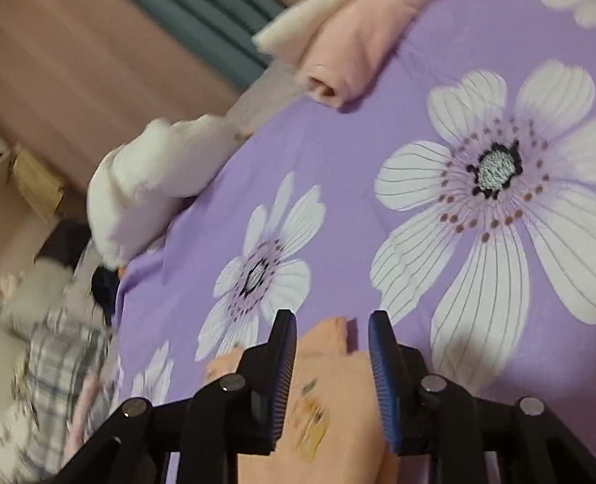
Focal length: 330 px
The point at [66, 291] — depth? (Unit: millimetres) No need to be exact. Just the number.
1055
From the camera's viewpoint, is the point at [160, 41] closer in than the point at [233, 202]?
no
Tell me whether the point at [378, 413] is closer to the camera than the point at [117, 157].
yes
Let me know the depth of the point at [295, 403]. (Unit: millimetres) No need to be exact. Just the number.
178
